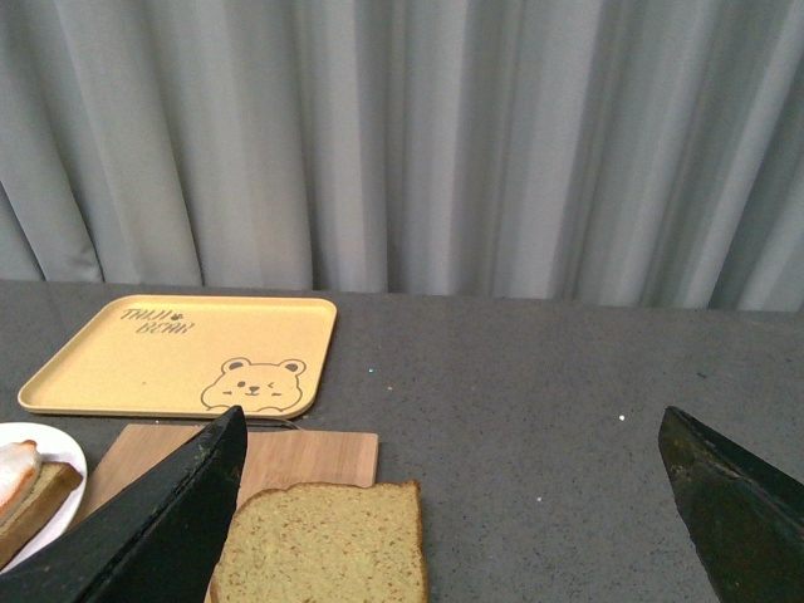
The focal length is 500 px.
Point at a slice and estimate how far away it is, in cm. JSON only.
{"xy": [57, 480], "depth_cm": 38.2}
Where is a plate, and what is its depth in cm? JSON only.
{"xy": [54, 445], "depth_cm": 43.3}
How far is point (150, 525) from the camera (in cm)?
6.8
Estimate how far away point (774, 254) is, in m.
0.66
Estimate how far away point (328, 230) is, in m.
0.71
